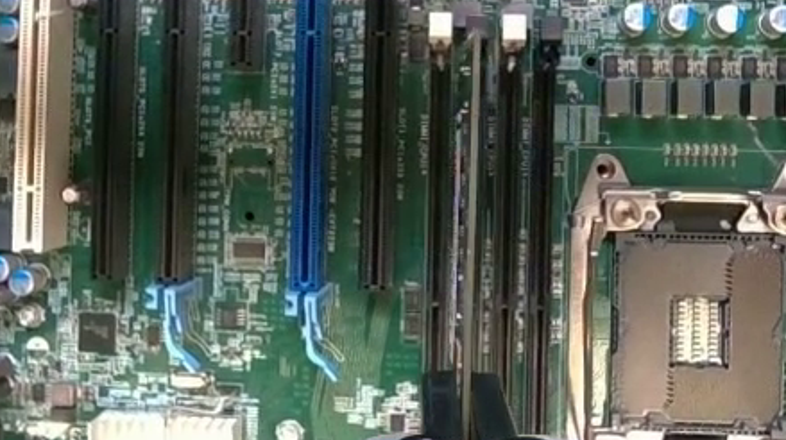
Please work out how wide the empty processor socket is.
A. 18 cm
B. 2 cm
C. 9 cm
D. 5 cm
D

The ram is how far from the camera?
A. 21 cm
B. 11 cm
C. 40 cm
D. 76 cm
A

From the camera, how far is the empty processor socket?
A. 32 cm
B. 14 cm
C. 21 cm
C

